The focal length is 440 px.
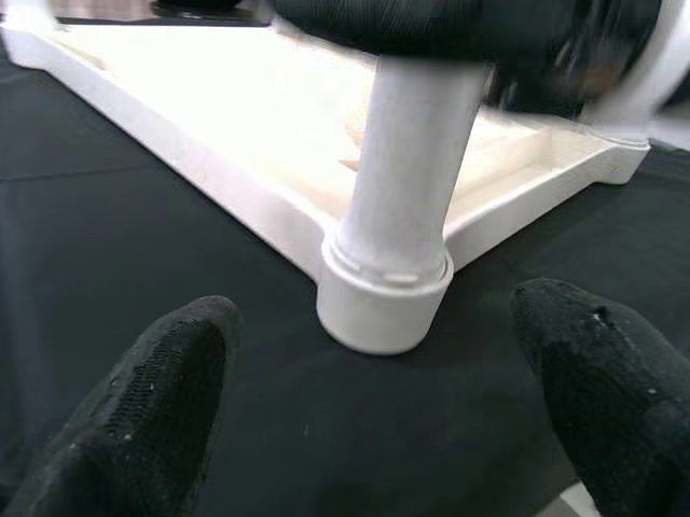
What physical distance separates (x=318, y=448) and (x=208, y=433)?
80 millimetres

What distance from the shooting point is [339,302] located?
0.576 ft

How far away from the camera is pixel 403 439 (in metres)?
0.156

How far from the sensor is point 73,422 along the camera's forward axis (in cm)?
5.8

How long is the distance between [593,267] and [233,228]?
220mm

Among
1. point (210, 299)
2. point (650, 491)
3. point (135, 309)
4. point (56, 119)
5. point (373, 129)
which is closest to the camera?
point (650, 491)

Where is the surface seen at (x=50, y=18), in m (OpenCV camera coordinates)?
(-0.276, -0.223, 0.406)

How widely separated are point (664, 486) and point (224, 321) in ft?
0.249

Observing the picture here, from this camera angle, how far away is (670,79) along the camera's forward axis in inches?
4.27

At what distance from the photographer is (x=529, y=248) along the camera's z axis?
0.919 ft

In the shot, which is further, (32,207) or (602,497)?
(32,207)

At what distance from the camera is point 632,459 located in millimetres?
63

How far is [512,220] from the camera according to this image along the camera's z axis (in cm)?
26.4

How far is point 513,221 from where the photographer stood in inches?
10.53

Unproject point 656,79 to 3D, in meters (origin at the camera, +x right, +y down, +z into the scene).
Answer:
(0.077, -0.045, 0.109)

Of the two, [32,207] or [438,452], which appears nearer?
[438,452]

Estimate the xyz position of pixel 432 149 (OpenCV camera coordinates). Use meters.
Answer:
(0.027, -0.034, 0.137)

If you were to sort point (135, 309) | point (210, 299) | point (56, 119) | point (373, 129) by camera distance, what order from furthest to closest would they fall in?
point (56, 119) → point (135, 309) → point (373, 129) → point (210, 299)

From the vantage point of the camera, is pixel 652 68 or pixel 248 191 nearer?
pixel 652 68

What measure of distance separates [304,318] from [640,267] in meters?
0.225

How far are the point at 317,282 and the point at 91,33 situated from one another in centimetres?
37.8

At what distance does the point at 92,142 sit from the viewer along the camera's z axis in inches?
11.99

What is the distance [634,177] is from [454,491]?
1.260 ft
